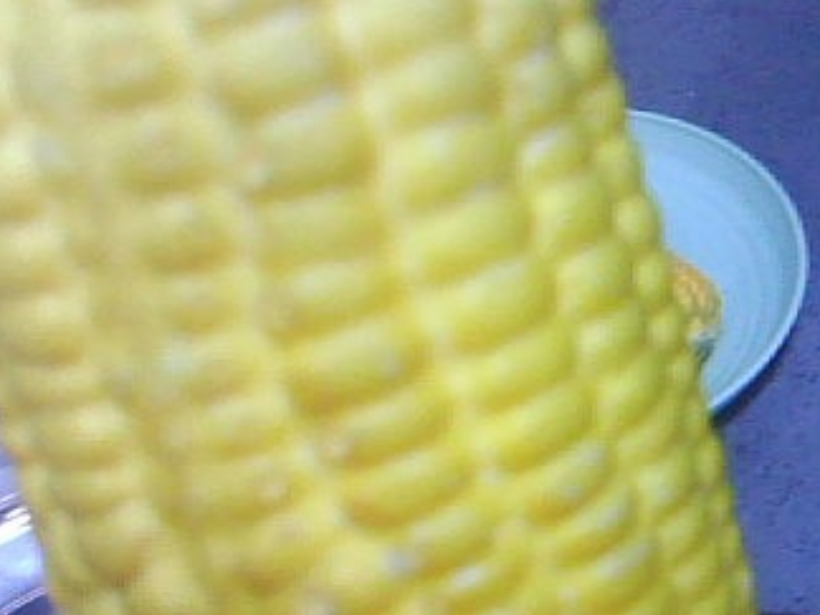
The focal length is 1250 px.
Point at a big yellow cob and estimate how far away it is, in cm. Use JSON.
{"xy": [368, 449], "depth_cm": 7.3}
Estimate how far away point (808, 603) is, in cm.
43.7
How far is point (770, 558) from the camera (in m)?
0.453
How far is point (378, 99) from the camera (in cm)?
6.9
